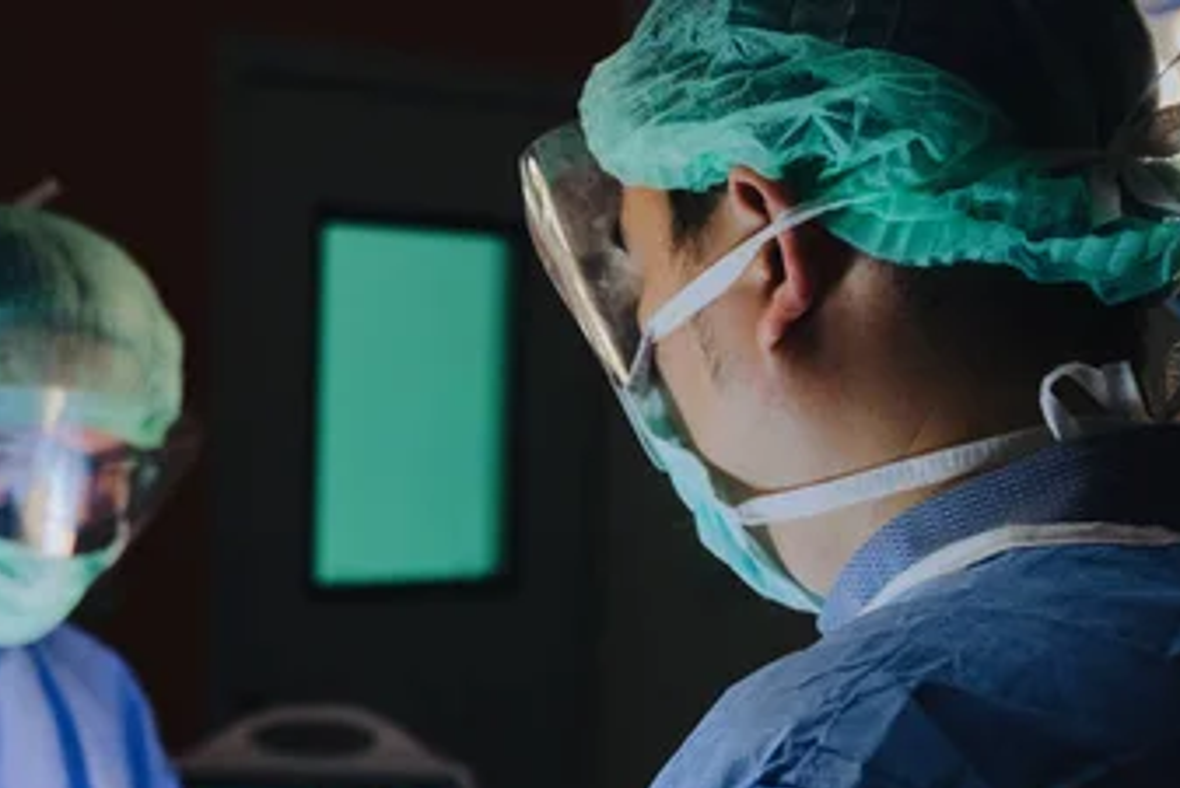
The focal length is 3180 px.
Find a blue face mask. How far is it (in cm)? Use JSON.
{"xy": [698, 474], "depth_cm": 151.0}
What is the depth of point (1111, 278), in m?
1.399
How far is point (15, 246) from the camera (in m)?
2.027
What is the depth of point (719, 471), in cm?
149.7
